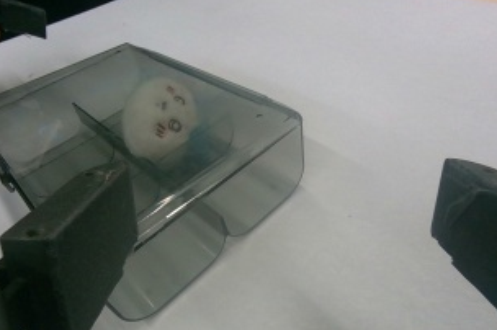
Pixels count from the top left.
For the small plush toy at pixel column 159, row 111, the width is 42mm.
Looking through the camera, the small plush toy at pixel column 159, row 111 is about 210mm away.
